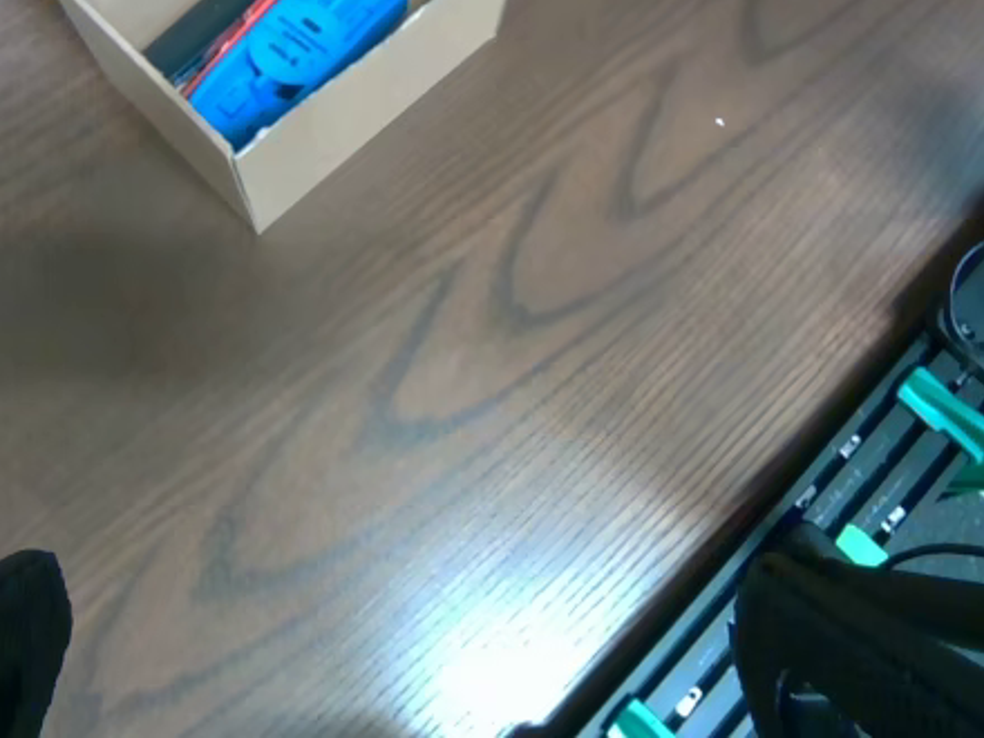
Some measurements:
How far are the pincers' tips from the blue plastic case located at column 341, row 7?
Answer:
About 38.9 cm.
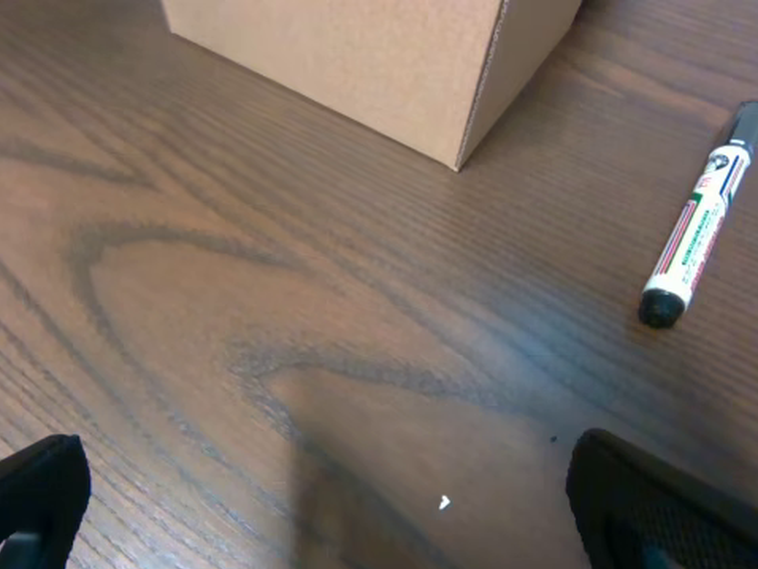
How far are the pincers' tips from the marker located at column 673, row 279?
Answer:
About 16.9 cm.
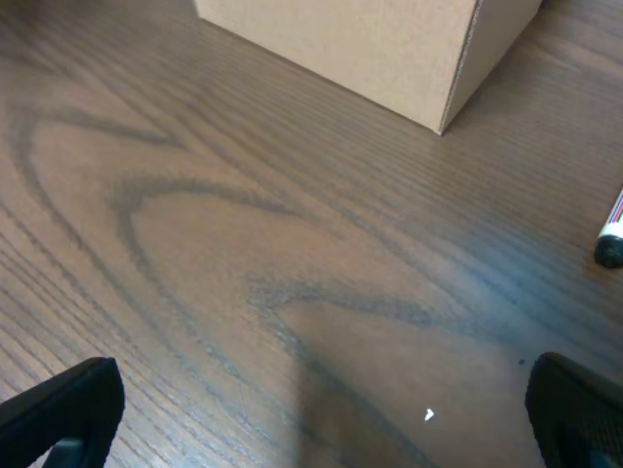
How far are the pincers' tips from the marker located at column 622, row 233?
Answer:
About 16.8 cm.
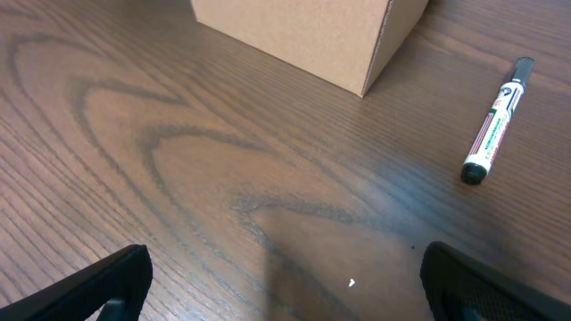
How far are the pincers' tips from the box located at column 337, row 37?
Answer:
About 17.2 cm.
